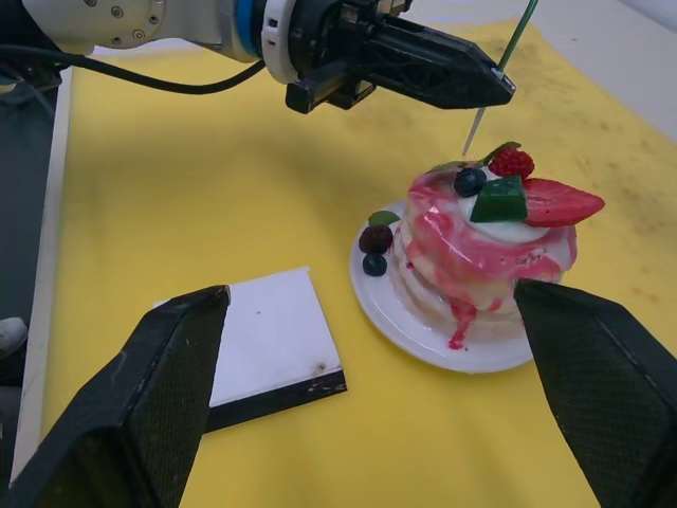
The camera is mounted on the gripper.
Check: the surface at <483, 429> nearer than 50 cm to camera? yes
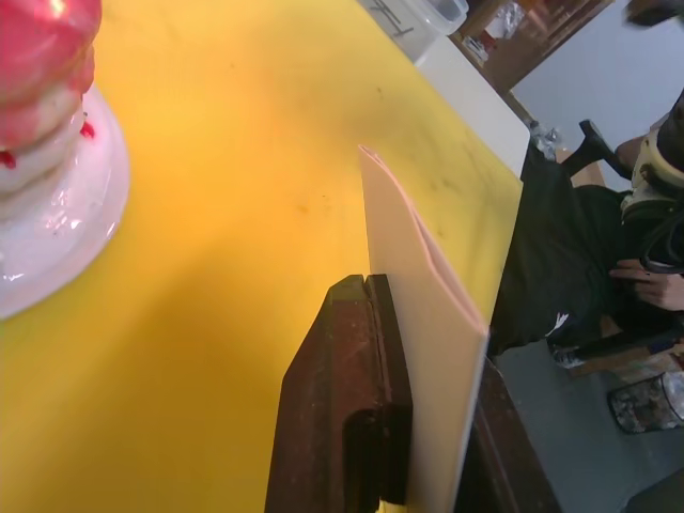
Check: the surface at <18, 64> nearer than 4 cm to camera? no
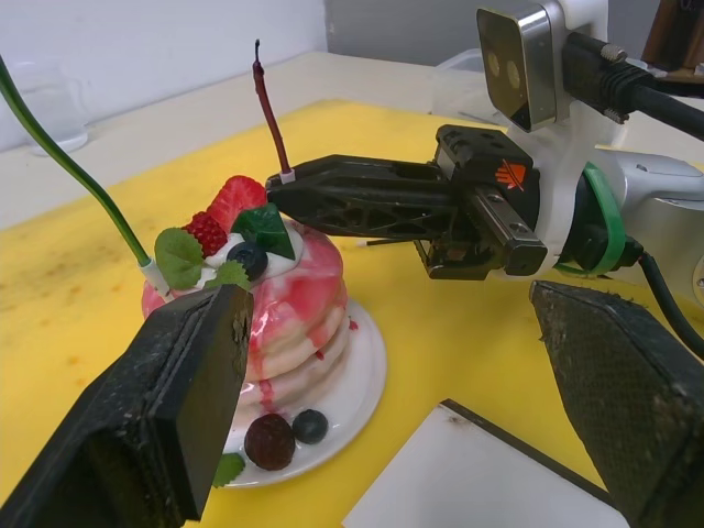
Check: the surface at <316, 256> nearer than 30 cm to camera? yes
